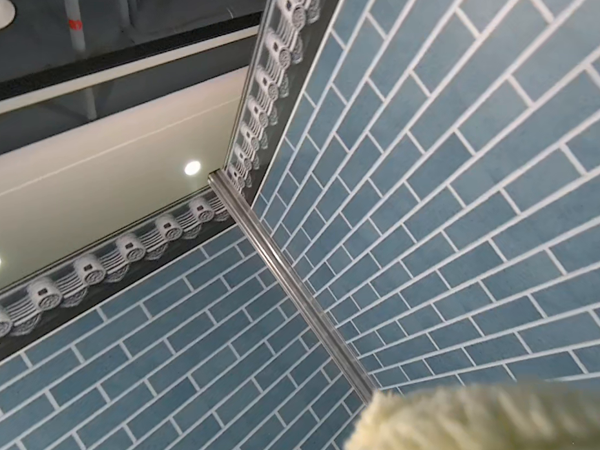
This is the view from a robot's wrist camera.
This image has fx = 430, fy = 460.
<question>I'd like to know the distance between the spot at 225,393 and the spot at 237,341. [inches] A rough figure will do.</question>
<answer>4 inches.</answer>
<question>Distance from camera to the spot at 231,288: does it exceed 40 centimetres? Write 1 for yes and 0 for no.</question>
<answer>1</answer>
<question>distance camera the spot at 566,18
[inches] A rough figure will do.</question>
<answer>13 inches.</answer>
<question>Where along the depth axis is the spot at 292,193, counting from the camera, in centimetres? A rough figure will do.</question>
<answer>83 centimetres.</answer>
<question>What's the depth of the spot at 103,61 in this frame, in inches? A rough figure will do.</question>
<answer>81 inches.</answer>
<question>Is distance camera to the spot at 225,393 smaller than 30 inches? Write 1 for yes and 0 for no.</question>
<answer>0</answer>
